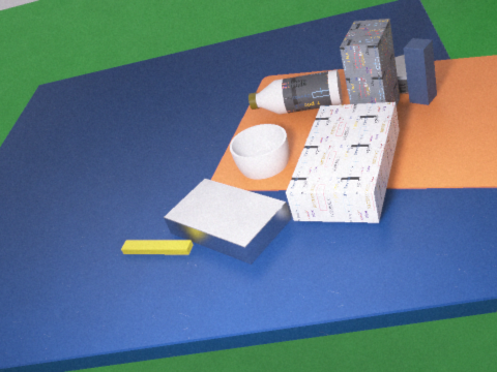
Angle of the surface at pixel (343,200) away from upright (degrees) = 0
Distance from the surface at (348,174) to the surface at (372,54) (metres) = 0.206
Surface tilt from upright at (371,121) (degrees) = 90
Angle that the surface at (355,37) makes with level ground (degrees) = 0
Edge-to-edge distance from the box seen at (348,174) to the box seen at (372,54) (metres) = 0.011
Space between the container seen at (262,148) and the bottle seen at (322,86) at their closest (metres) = 0.079
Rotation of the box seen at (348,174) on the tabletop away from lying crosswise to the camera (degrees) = 72
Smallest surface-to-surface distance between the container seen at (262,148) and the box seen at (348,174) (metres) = 0.040
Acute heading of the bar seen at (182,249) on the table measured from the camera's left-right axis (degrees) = 15
